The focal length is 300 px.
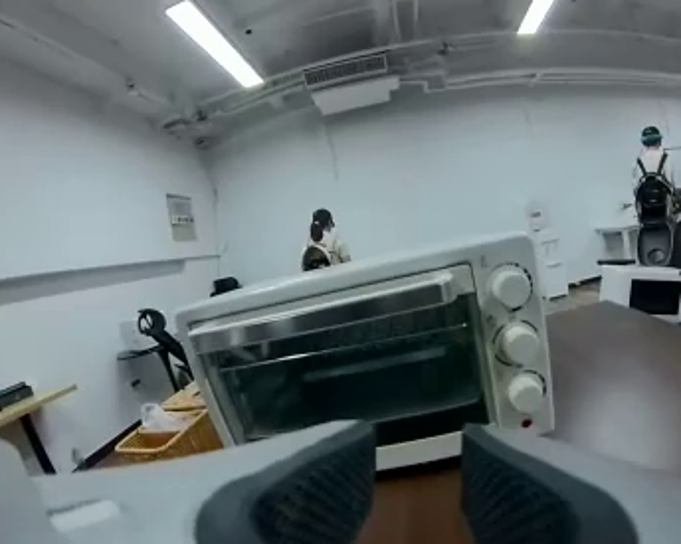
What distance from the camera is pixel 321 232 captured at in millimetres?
2585

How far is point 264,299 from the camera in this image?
32.7 centimetres

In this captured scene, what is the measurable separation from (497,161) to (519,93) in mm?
1053

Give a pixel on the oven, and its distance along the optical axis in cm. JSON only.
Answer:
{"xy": [369, 349], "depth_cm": 33.0}

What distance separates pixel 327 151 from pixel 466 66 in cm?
209.1

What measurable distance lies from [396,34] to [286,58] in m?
1.295

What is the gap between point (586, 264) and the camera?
3.123 metres

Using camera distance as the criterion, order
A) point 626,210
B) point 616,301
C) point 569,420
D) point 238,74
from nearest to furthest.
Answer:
point 569,420 → point 616,301 → point 238,74 → point 626,210

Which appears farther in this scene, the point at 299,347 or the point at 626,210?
the point at 626,210

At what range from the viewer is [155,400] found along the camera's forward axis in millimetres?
2692

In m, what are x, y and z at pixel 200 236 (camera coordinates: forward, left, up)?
(3.828, 1.791, 0.449)

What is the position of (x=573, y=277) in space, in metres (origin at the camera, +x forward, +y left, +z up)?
(3.189, -3.062, -0.069)

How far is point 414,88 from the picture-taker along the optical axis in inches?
137.92

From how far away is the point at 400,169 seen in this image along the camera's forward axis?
3.626 metres

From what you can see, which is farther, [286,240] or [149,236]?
[286,240]

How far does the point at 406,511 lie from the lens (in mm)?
273

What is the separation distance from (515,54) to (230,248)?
463.4cm

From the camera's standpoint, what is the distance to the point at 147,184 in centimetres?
305.5
